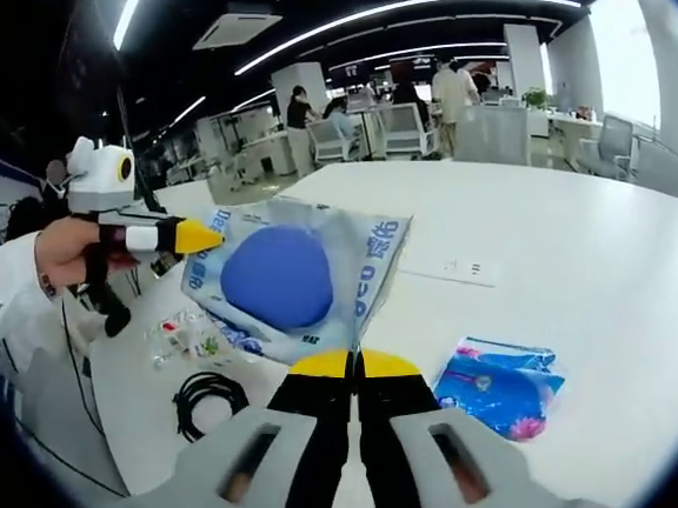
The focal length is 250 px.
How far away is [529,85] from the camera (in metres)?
3.033

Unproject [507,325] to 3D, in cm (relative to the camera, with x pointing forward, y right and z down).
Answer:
(24.9, 20.9, 9.3)

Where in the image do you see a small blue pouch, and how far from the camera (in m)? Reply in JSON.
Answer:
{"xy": [500, 388], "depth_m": 0.180}

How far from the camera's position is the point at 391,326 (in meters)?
0.307

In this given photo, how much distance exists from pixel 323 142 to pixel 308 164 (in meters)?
0.747

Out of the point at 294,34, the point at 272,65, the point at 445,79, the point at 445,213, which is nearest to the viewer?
the point at 445,213

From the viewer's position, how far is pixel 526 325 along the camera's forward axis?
0.236 metres

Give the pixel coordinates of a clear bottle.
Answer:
[178, 335]

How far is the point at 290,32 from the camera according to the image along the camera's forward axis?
304.1cm

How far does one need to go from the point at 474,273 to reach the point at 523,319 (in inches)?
4.39

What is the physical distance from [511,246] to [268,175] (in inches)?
182.97

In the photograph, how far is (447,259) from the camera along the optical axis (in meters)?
0.382

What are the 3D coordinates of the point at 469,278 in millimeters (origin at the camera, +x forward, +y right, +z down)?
(335, 194, 39)

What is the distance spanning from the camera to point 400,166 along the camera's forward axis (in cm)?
84.1

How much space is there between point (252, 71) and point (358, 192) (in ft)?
19.034

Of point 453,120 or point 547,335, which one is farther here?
point 453,120

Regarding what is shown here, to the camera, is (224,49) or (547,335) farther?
(224,49)

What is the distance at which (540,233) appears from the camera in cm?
35.8

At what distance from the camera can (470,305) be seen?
0.295 meters

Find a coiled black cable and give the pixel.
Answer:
(207, 401)
